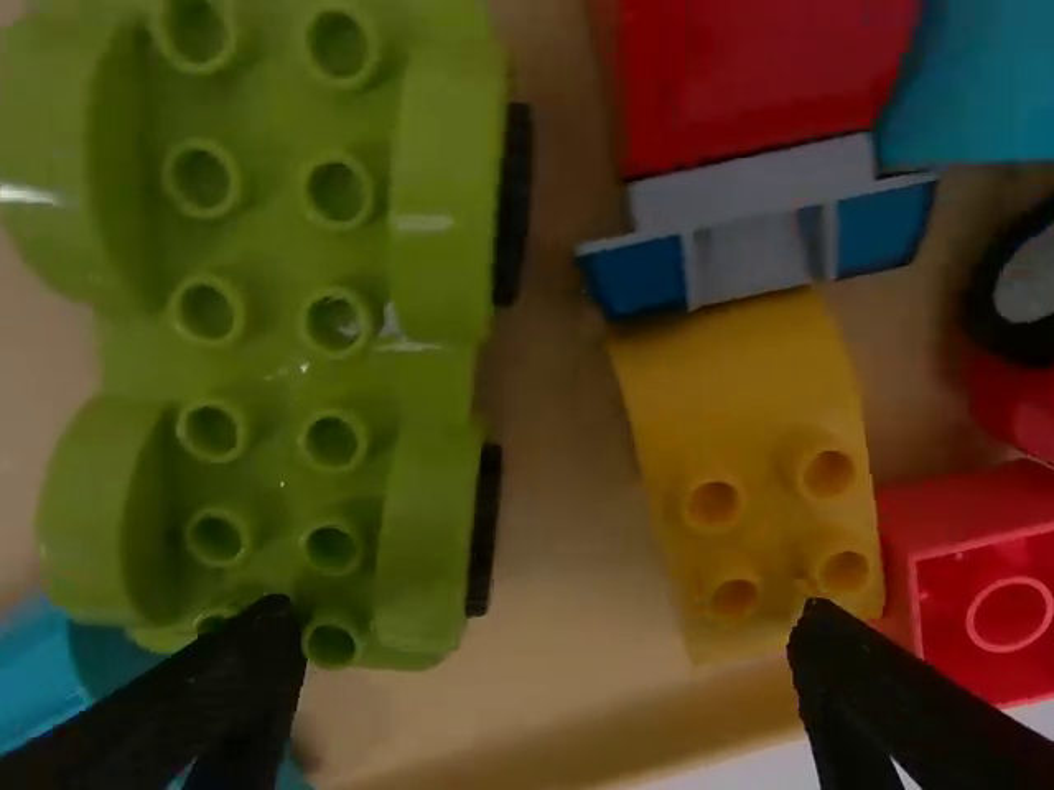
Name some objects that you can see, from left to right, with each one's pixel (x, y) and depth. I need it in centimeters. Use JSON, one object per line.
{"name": "blue toy brick", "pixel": [53, 669], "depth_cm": 10.1}
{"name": "green toy car base", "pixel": [277, 221], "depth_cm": 7.9}
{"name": "blue toy brick", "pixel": [641, 277], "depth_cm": 8.9}
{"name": "red toy brick", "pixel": [702, 81], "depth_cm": 7.6}
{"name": "yellow toy brick", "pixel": [746, 420], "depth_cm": 8.9}
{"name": "blue toy brick", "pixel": [880, 231], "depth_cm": 8.7}
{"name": "red toy brick", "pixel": [970, 557], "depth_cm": 9.5}
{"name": "blue toy brick", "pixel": [974, 88], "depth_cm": 7.8}
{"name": "red toy brick", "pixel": [1015, 405], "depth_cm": 9.6}

